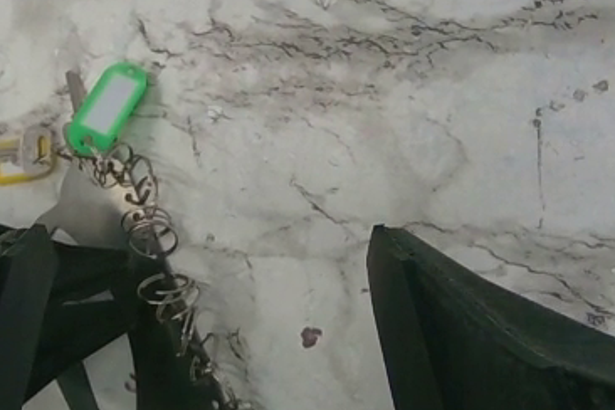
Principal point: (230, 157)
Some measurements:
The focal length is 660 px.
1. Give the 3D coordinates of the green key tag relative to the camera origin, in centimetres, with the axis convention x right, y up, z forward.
(-5.9, 1.7, 29.9)
